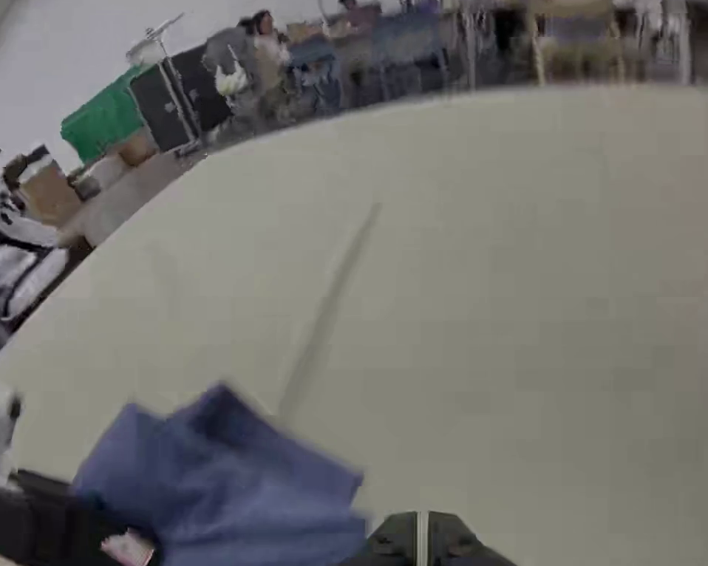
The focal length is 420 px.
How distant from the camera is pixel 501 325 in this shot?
1.204 ft

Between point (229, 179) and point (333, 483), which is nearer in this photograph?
point (333, 483)

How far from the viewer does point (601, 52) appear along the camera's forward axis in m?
2.037

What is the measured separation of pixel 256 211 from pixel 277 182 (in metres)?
0.142

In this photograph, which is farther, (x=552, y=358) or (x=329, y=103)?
(x=329, y=103)

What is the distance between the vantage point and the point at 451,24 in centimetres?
312.0

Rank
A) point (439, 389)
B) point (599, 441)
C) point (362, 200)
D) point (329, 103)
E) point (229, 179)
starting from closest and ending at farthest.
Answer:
point (599, 441)
point (439, 389)
point (362, 200)
point (229, 179)
point (329, 103)

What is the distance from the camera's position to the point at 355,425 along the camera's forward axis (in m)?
0.330

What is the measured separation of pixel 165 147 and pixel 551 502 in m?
5.857

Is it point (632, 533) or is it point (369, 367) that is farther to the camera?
point (369, 367)

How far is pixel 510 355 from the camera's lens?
33.6 cm

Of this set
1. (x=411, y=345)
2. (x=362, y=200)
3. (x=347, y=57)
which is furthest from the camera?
(x=347, y=57)

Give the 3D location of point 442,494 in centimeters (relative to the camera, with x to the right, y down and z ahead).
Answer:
(5.8, 14.4, 25.7)

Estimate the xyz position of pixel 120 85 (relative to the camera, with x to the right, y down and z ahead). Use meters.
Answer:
(-4.607, -3.932, 6.999)

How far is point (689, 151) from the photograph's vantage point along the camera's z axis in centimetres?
53.7

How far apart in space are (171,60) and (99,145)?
446.8 centimetres

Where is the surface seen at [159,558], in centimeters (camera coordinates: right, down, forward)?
(-16.5, 20.8, 26.5)

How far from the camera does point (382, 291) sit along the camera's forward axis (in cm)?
46.6

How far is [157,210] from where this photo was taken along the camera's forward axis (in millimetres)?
1192

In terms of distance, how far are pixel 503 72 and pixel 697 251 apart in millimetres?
4012

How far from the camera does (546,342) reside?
33.3cm

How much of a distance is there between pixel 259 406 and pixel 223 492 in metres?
0.107

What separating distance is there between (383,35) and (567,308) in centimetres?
296.6
